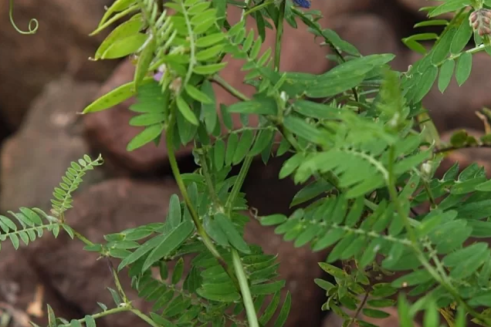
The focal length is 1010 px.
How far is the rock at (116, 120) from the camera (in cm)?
261.7
